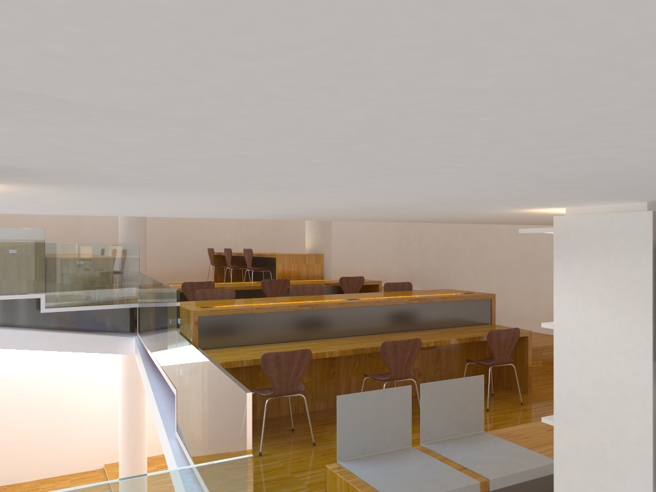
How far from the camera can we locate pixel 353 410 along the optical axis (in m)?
2.89

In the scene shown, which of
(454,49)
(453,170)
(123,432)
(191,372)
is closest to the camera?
(454,49)

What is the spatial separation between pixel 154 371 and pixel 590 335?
505 centimetres

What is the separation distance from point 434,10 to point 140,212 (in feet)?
6.49

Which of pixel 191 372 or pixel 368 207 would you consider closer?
pixel 368 207

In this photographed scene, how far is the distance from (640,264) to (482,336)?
11.8ft

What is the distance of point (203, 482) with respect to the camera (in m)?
2.42

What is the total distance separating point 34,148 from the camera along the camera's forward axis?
733 millimetres

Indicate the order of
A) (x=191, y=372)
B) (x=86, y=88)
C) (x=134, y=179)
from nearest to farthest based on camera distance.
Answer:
(x=86, y=88) → (x=134, y=179) → (x=191, y=372)

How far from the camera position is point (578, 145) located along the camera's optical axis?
0.71 metres

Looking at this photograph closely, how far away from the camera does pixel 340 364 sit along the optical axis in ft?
16.4

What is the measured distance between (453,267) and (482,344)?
2.94m

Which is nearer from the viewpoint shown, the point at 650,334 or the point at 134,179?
the point at 134,179

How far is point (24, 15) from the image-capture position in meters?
0.31

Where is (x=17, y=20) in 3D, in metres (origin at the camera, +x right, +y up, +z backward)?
(-0.17, 0.13, -0.32)

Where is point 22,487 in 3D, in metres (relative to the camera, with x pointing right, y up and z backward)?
(-5.21, -4.12, -9.69)

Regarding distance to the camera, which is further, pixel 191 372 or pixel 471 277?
pixel 471 277

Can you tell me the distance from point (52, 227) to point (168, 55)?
427 inches

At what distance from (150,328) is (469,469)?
4.15 meters

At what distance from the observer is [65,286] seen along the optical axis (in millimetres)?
6810

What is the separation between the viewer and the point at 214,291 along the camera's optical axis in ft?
17.9

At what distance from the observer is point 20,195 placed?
1.42 meters

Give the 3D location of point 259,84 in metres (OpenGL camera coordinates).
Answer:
(-0.05, 0.13, -0.44)
